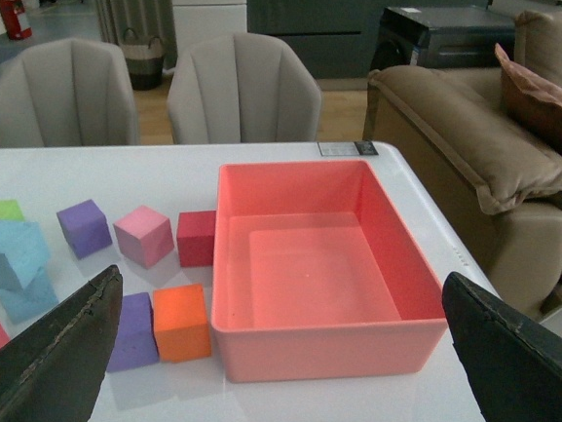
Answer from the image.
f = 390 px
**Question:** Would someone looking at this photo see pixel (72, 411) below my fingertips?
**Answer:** Yes.

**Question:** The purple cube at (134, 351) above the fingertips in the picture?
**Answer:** No.

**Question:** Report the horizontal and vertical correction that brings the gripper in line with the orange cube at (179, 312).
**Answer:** Left by 8.7 cm; down by 25.5 cm.

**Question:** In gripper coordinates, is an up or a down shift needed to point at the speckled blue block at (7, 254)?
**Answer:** Down.

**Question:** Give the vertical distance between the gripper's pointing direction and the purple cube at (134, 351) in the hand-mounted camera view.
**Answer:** Down by 28.9 cm.

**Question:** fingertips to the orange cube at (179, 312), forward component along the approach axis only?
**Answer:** 22.8 cm.

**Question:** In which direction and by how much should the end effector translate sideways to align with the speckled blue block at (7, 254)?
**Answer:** Left by 28.2 cm.

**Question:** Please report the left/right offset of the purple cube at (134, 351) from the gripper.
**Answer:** Left by 13.5 cm.

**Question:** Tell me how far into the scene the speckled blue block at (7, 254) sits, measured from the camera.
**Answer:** 43.2 cm.

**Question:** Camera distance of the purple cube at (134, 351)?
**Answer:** 42.2 cm.

